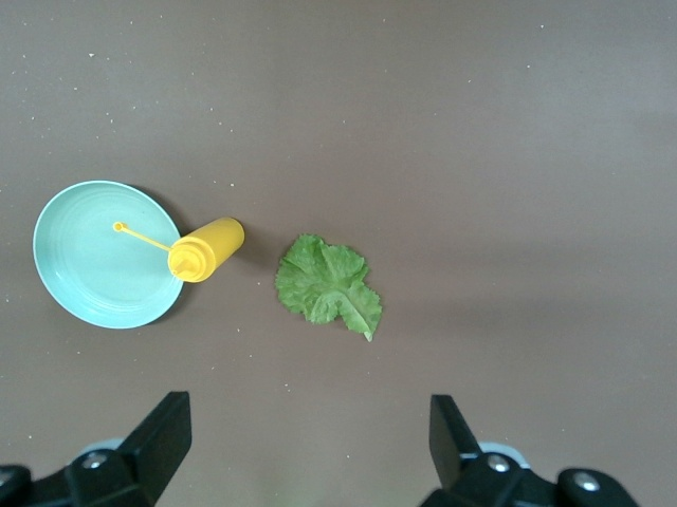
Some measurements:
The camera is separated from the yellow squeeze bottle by 0.397 m.
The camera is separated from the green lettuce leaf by 0.550 m.
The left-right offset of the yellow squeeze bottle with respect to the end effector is 0.128 m to the left.
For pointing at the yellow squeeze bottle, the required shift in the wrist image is up.
